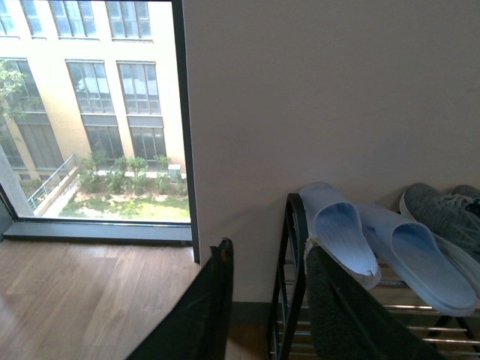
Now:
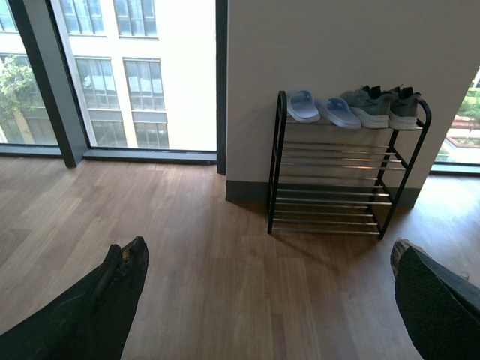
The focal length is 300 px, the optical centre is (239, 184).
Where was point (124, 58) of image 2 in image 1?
[117, 61]
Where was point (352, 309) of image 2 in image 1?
hidden
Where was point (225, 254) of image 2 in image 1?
hidden
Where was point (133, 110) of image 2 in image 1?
[128, 114]
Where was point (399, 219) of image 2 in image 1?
hidden
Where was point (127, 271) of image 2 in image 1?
on the gripper
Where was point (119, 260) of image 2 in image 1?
on the gripper
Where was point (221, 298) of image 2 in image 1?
hidden
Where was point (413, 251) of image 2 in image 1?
on the gripper
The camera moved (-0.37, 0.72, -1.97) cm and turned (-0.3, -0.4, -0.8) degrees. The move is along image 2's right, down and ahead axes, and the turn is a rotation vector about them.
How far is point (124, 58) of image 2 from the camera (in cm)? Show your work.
In image 1: (117, 61)
Lens distortion: small
Without the rotation = (117, 61) rotated by (0.3, 0.4, 0.8) degrees = (121, 58)
Disparity in x = 121 − 124 = -3 px, too small to triangulate
Depth by eye ≈ 153.7 cm
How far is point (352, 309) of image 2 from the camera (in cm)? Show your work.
In image 1: hidden, so can't triangulate
Depth by eye ≈ 89.3 cm
